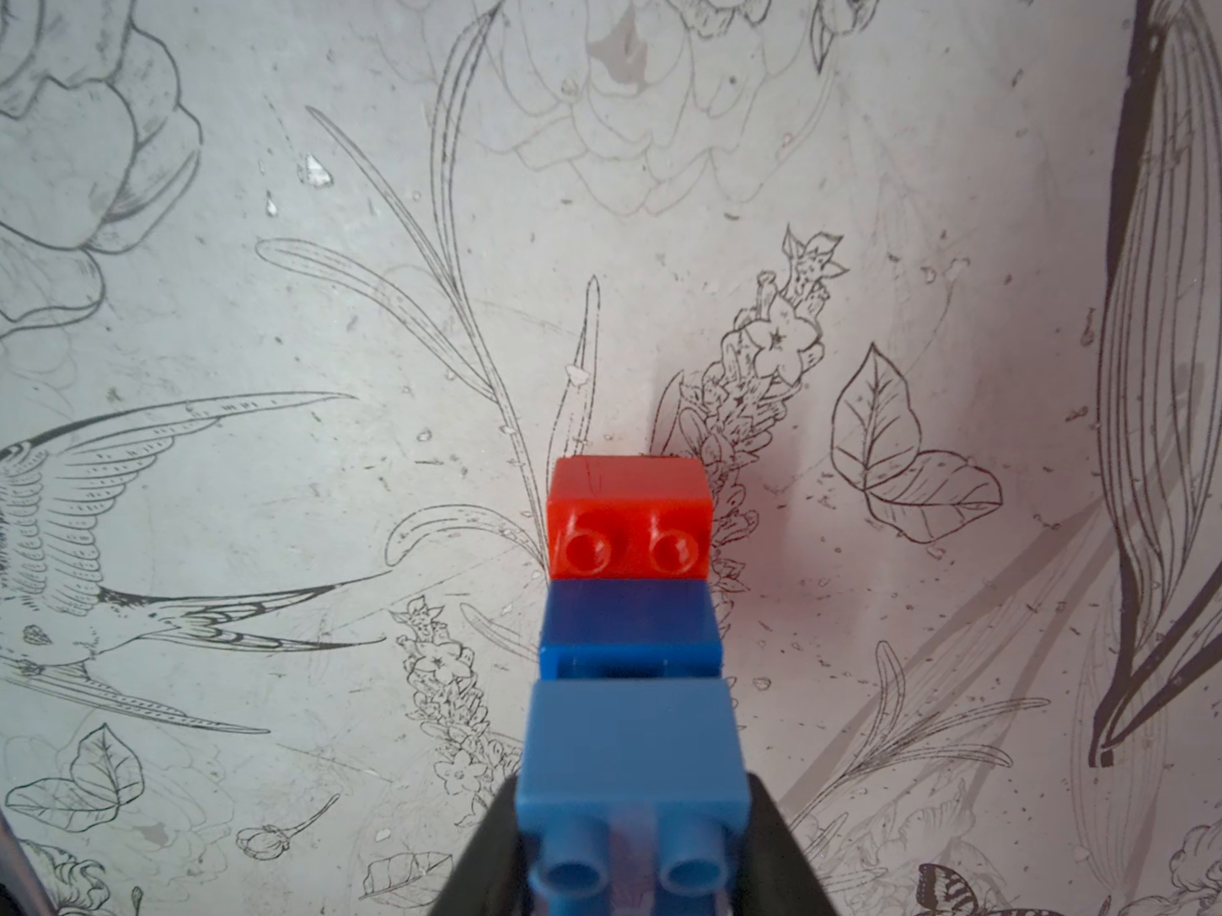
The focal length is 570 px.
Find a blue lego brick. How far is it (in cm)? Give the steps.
Pixel: (619, 628)
Endpoints: (542, 629), (718, 627)
Size in the image = √((718 - 542)² + (629 - 627)²) = 176 px
Actual size ≈ 3.1 cm
Distance from the camera = focal length × actual size / size in the image = 570 × 3.1 / 176 = 10.0 cm
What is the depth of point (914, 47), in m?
0.126
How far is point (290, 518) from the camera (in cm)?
17.1
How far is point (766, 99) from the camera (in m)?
0.129
